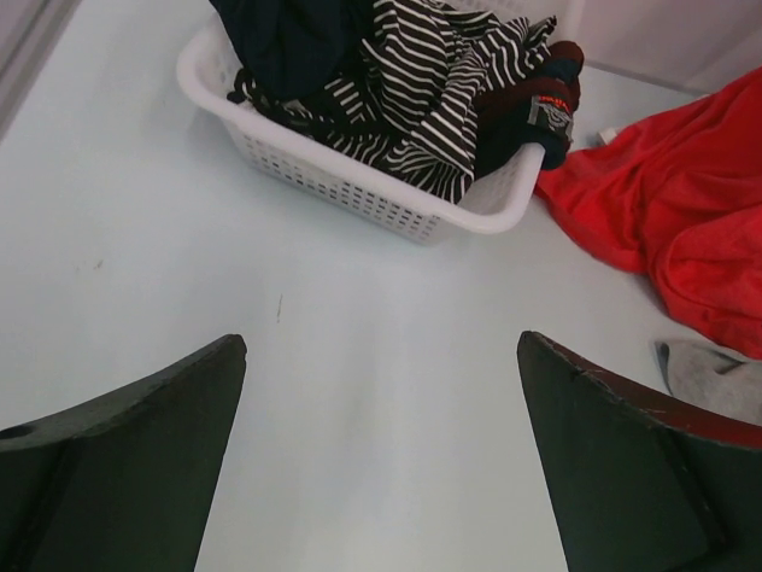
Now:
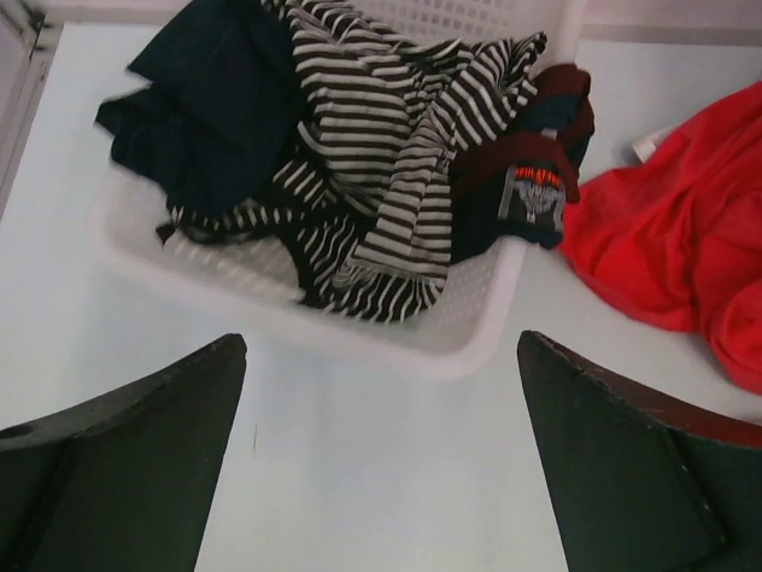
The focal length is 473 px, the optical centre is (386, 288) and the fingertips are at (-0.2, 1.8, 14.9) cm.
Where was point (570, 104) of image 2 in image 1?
[573, 68]
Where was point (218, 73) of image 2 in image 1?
out of view
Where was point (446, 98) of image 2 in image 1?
[482, 45]
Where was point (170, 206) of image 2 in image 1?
[239, 82]
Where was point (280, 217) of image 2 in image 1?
[325, 121]
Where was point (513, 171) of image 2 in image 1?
[536, 98]
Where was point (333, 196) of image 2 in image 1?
[372, 113]
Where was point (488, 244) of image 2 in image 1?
[508, 157]
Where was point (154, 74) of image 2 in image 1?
out of view
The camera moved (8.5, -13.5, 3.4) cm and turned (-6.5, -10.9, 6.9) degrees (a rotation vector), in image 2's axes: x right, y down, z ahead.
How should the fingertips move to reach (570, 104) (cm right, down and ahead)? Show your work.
In image 1: (573, 68)
Lens distortion: small
Without the rotation = (573, 68) rotated by (6.5, 10.9, -6.9) degrees = (667, -59)
Shift in y = -59 - 104 = -163 px
Pixels from centre = -59 - 288 = -347 px
Depth = (focal length * move down - pixels from centre * move ahead) / shift = (473 * (-13.5) - (-347) * 3.4) / (-163) = (-6385.5 - (-1179.8)) / (-163) = -5205.7 / (-163) = 31.9 cm
Right of the camera ~ 12.6 cm
Down from the camera ~ -12.6 cm
Offset = (right, down, depth) - fingertips = (12.6, -12.6, 31.9) - (-0.2, 1.8, 14.9) = (12.8, -14.4, 17.0) cm
Would closing now pinch that exact spot? no
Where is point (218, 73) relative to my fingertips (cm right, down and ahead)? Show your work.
In image 1: out of view, so can't triangulate
Estimated depth ~ 28.5 cm
Right of the camera ~ -10.2 cm
Down from the camera ~ -13.1 cm
Offset = (right, down, depth) - fingertips = (-10.2, -13.1, 28.5) - (-0.2, 1.8, 14.9) = (-10.0, -14.9, 13.6) cm
Would closing now pinch that exact spot? no
